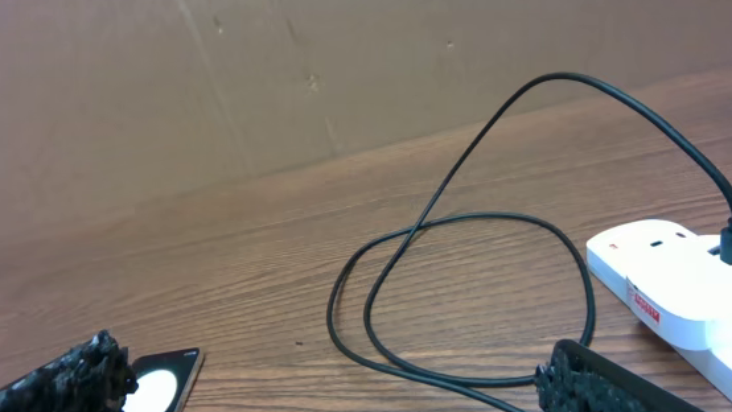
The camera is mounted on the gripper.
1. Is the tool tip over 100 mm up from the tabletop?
Yes.
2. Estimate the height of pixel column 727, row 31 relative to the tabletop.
About 37 mm.
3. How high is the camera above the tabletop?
About 247 mm.
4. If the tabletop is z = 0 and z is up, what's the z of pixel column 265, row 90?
About 123 mm.
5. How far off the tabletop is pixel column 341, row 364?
About 0 mm.
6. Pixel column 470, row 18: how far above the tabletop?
About 136 mm.
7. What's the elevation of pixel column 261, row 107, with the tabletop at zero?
About 102 mm.
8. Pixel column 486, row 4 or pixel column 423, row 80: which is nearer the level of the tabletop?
Pixel column 423, row 80.
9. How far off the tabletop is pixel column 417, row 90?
About 65 mm.
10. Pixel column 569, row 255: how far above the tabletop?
About 0 mm.
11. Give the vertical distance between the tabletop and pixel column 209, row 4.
About 251 mm.
